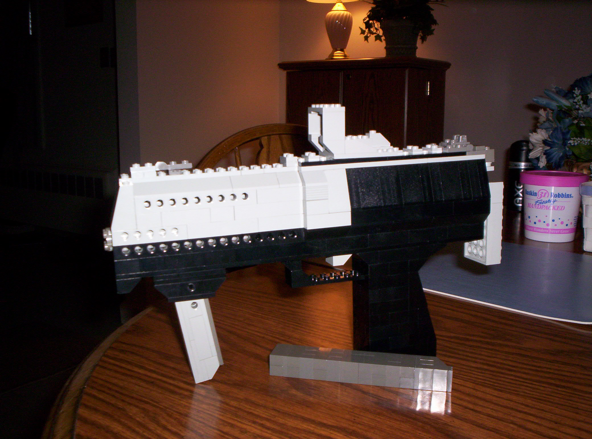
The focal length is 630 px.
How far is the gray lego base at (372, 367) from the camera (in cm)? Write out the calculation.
Edges: (269, 359), (452, 375)
Actual size ≈ 13.1 cm
Size in pixels = √((452 − 269)² + (375 − 359)²) = 184 px
Depth = focal length × actual size / size in pixels = 630 × 13.1 / 184 = 44.9 cm
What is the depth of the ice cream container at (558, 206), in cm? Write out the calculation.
Edges: (554, 171), (554, 242)
Actual size ≈ 10.9 cm
Size in pixels = 242 − 171 = 71 px
Depth = focal length × actual size / size in pixels = 630 × 10.9 / 71 = 96.7 cm
